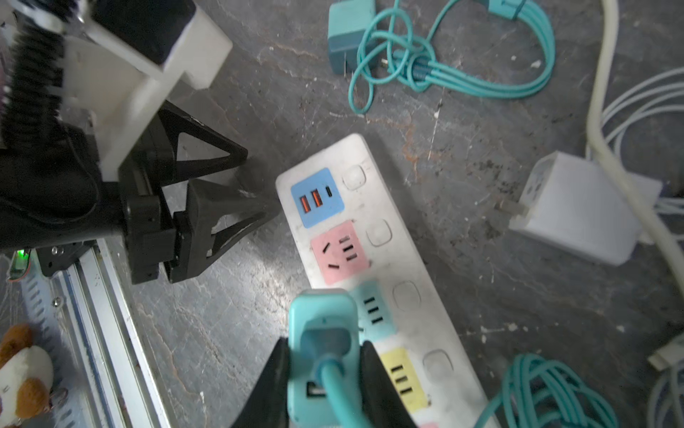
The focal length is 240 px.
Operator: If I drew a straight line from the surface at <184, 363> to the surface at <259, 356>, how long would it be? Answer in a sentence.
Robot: My estimate is 7.8 cm.
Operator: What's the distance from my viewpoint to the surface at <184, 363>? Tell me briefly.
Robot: Roughly 22.4 cm from the viewpoint.
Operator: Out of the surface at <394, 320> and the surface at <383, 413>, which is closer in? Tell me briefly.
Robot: Should be the surface at <383, 413>.
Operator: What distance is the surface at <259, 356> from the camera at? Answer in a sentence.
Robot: The depth is 20.7 cm.
